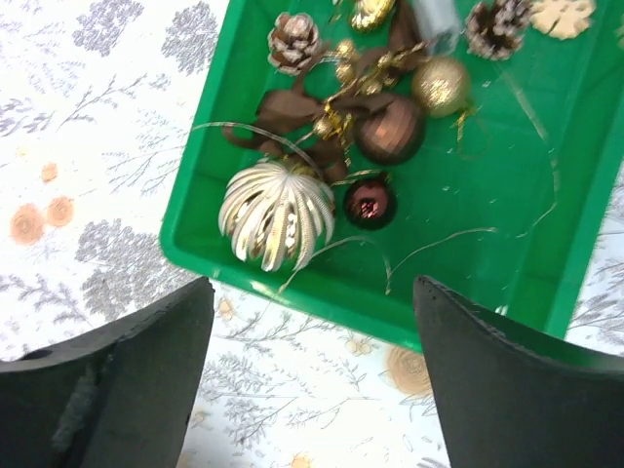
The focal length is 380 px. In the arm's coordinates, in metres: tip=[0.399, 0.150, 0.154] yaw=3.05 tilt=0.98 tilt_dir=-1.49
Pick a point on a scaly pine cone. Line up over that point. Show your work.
Scaly pine cone: pixel (494, 28)
Where the gripper would land: (361, 279)
Offset right in the picture ≈ 0.092 m
Offset up in the picture ≈ 0.156 m
Picture right, in the arm's axes = (cos(yaw), sin(yaw)) = (cos(3.05), sin(3.05)) = (-0.996, 0.091)
Picture up, in the arm's axes = (-sin(yaw), cos(yaw)) = (-0.091, -0.996)
Move = offset right * picture right + offset up * picture up = 0.092 * (-0.996, 0.091) + 0.156 * (-0.091, -0.996) = (-0.106, -0.147) m
Goal = tip + move = (0.399, 0.150) + (-0.106, -0.147) = (0.293, 0.003) m
Length of the move = sqrt((-0.106)^2 + (-0.147)^2) = 0.181 m
Already lined up (within 0.02 m)? 0.181 >= 0.02, so no
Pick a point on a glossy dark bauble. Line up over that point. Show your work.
Glossy dark bauble: pixel (388, 136)
Where the gripper would land: (361, 279)
Offset right in the picture ≈ 0.025 m
Offset up in the picture ≈ 0.089 m
Picture right, in the arm's axes = (cos(yaw), sin(yaw)) = (cos(3.05), sin(3.05)) = (-0.996, 0.091)
Picture up, in the arm's axes = (-sin(yaw), cos(yaw)) = (-0.091, -0.996)
Move = offset right * picture right + offset up * picture up = 0.025 * (-0.996, 0.091) + 0.089 * (-0.091, -0.996) = (-0.033, -0.086) m
Goal = tip + move = (0.399, 0.150) + (-0.033, -0.086) = (0.366, 0.064) m
Length of the move = sqrt((-0.033)^2 + (-0.086)^2) = 0.092 m
Already lined up (within 0.02 m)? 0.092 >= 0.02, so no
